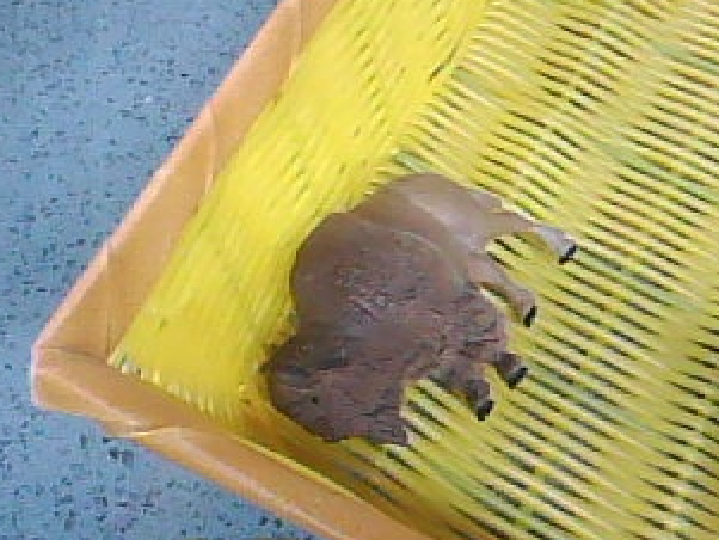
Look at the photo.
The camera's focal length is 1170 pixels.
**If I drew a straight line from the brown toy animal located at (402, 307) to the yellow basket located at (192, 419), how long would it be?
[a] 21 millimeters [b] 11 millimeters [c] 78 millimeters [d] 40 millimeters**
[c]

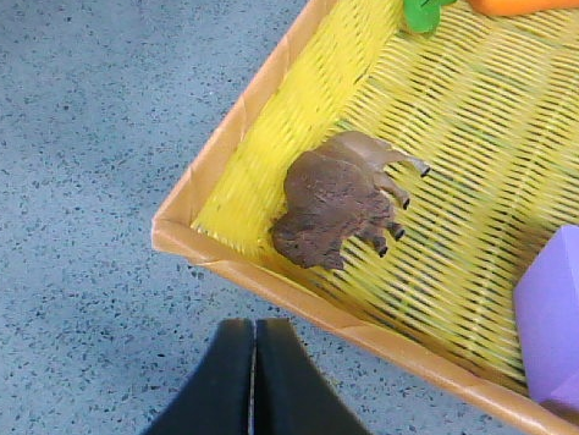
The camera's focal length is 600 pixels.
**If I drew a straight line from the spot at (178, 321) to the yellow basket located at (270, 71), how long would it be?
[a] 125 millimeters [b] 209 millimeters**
[a]

